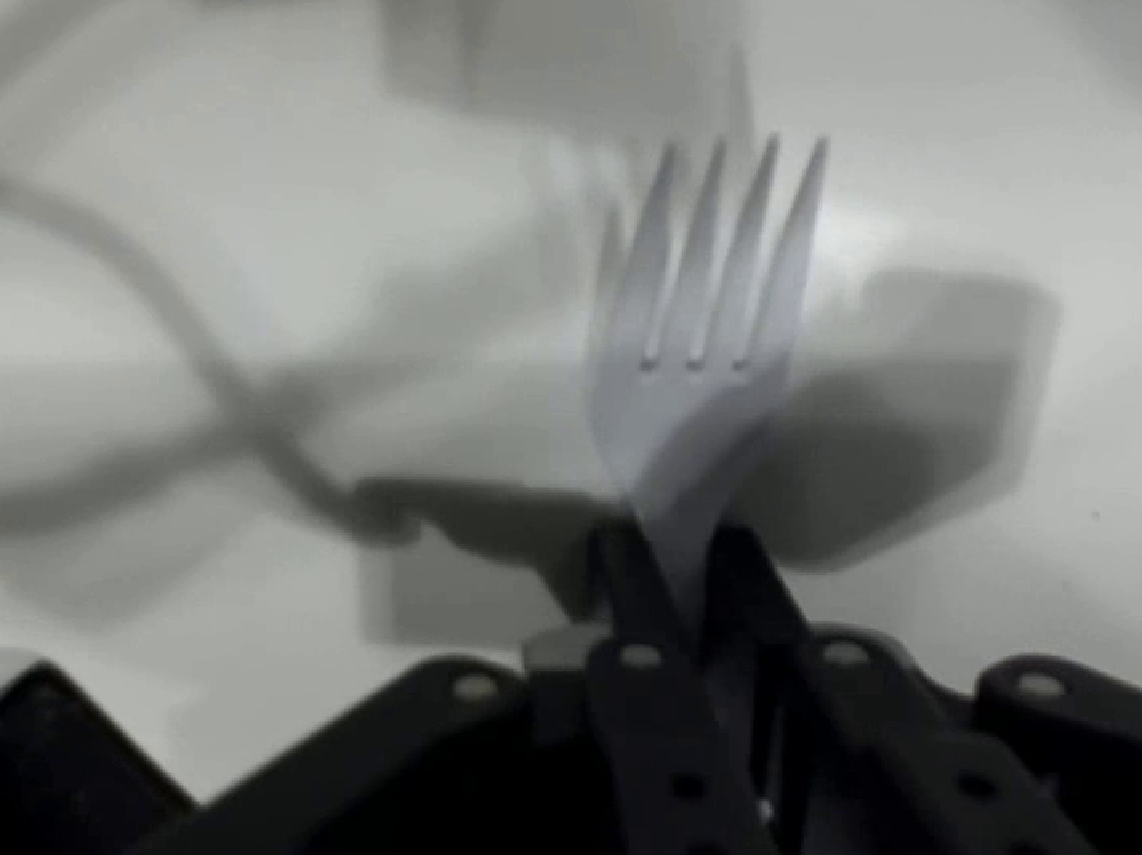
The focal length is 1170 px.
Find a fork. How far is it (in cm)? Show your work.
Pixel: (692, 343)
Opposite edges: (592, 351), (782, 390)
Span in pixels = √((782 - 592)² + (390 - 351)²) = 194 px
True span ≈ 2.7 cm
Distance from the camera = focal length × true span / span in pixels = 1170 × 2.7 / 194 = 16.3 cm
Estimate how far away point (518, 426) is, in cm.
17.0
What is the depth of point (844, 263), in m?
0.157
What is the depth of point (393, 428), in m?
0.171
